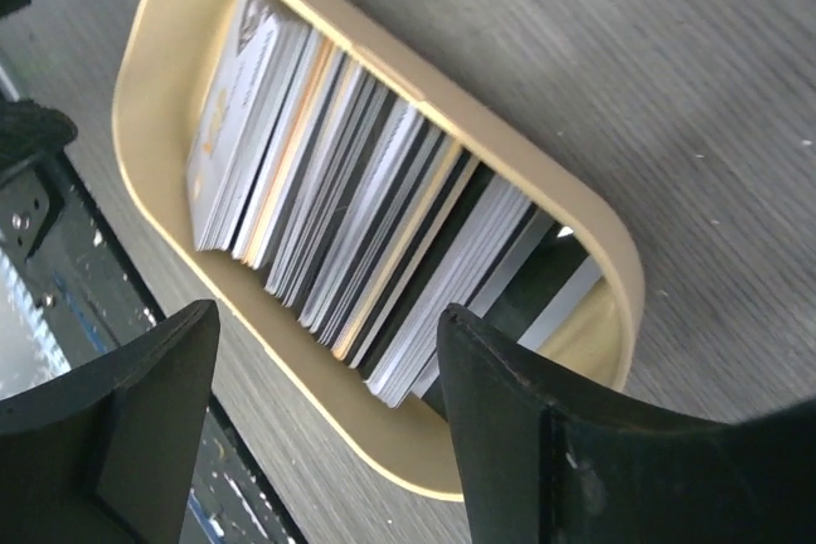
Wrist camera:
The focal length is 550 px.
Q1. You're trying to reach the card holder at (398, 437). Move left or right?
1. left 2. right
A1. 2

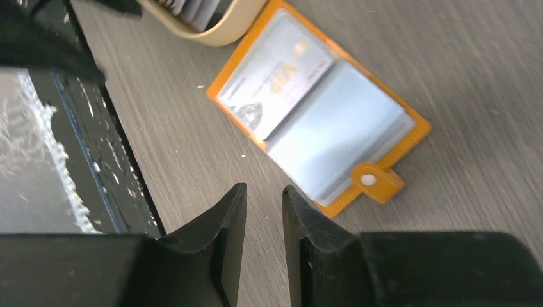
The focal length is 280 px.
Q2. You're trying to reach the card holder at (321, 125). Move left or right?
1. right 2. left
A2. 1

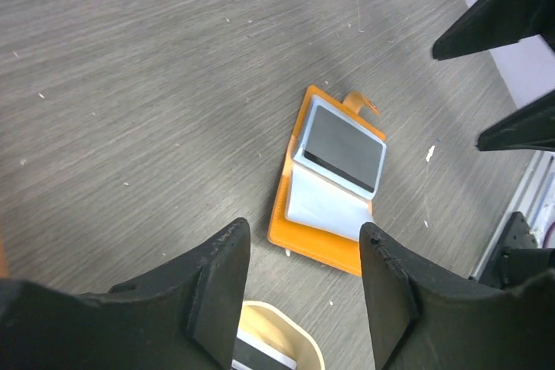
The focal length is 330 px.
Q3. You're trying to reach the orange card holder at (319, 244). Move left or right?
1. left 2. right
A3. 2

